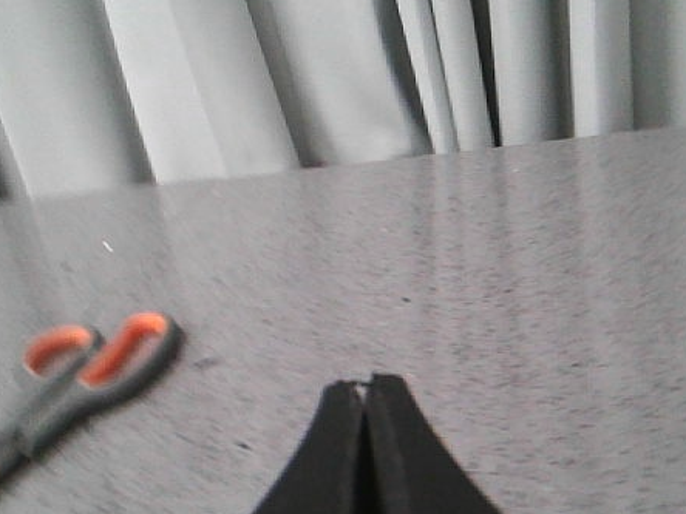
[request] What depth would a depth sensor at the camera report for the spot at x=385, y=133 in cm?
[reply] around 66.0 centimeters
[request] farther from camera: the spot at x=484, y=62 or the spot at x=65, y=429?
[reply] the spot at x=484, y=62
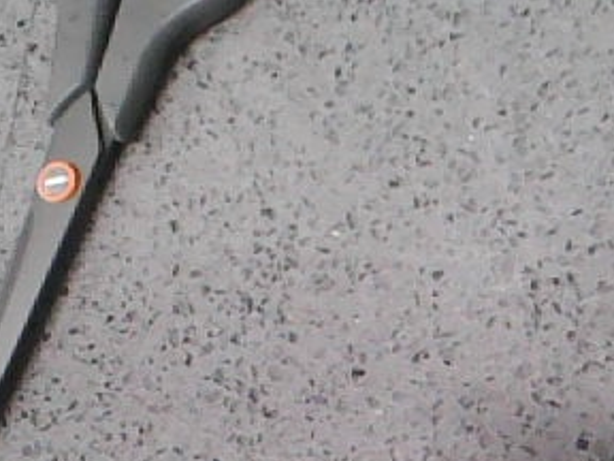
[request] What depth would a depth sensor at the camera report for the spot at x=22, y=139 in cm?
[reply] around 28.6 centimeters
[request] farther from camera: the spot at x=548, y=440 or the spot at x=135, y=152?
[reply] the spot at x=135, y=152
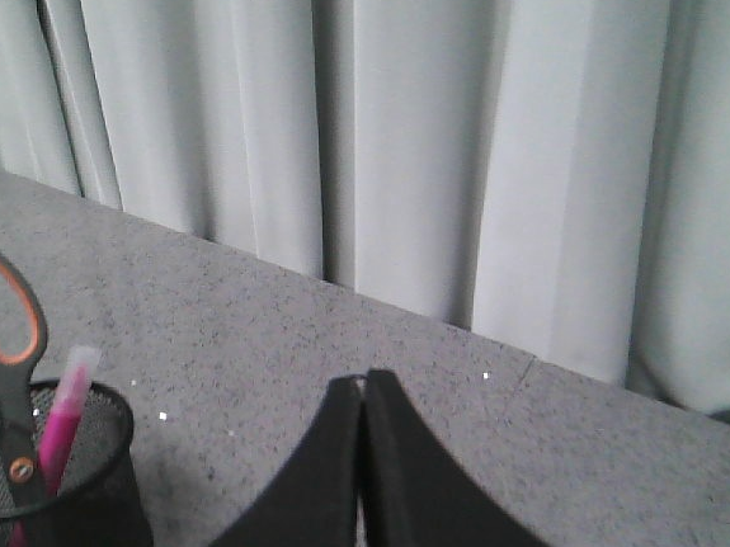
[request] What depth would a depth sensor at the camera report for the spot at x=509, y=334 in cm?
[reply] around 53.0 centimeters
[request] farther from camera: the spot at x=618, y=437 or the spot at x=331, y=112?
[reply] the spot at x=331, y=112
